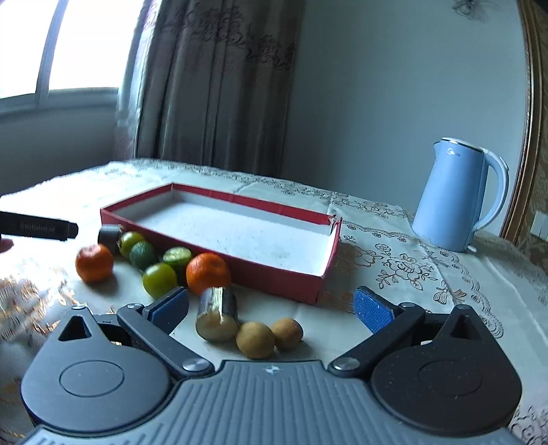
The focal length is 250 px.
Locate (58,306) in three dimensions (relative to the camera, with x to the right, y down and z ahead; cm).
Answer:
(-19.0, 7.0, 16.0)

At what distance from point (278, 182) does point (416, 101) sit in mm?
798

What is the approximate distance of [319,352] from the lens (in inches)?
7.68

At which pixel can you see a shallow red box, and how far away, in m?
[284, 281], 0.247 m

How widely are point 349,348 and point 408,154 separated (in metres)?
1.078

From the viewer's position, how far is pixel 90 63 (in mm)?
688

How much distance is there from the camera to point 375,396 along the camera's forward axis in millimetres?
44

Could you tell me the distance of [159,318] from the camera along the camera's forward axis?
0.294 feet

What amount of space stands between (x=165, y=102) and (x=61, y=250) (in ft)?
2.557

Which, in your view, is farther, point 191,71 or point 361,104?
point 361,104

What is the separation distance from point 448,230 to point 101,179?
825 millimetres

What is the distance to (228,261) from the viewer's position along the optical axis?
10.03 inches

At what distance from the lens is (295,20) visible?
1122 millimetres

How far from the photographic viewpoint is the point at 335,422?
38 mm

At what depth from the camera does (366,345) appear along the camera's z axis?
0.064m

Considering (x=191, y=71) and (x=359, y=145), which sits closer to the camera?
(x=191, y=71)

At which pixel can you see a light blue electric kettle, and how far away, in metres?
(455, 195), 0.422 metres

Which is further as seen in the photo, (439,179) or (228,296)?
(439,179)

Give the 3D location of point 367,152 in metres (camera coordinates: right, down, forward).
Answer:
(0.461, -0.365, 1.141)
